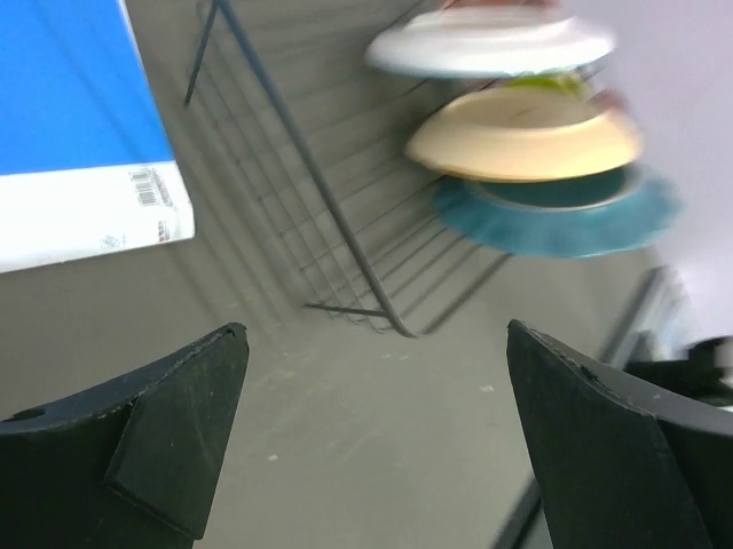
[request] How far forward until the jaws are level with the white plate at (495,40)?
(A) 27 centimetres
(B) 48 centimetres
[reply] A
[request] How far forward until the jaws are level with the rack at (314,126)?
(A) 40 centimetres
(B) 12 centimetres
(C) 27 centimetres
(D) 18 centimetres
[reply] C
[request] I need to line up with the white plate at (495,40). How far sideways?
(A) left: 9 centimetres
(B) right: 9 centimetres
[reply] B
